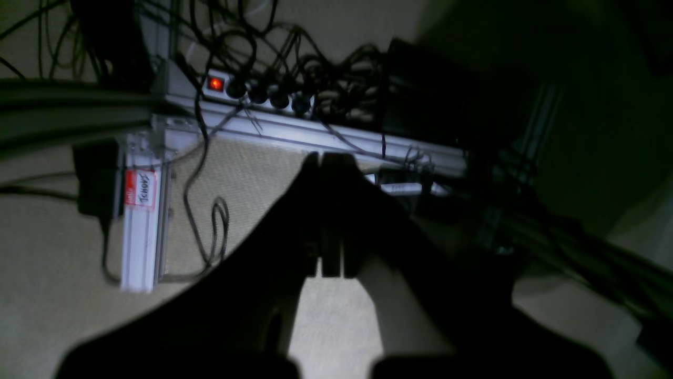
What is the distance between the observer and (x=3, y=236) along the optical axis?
313 millimetres

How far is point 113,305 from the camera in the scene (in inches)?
13.88

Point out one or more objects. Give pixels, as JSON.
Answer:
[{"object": "aluminium rail", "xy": [315, 132]}]
